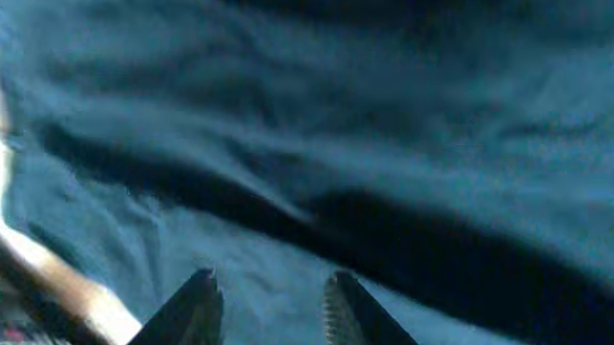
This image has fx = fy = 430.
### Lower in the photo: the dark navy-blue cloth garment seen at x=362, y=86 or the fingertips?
In the photo, the fingertips appear lower than the dark navy-blue cloth garment seen at x=362, y=86.

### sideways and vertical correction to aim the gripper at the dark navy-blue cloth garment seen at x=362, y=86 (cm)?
3.5 cm to the right and 2.0 cm up to line up with the dark navy-blue cloth garment.

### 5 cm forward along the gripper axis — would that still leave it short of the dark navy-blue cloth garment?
yep

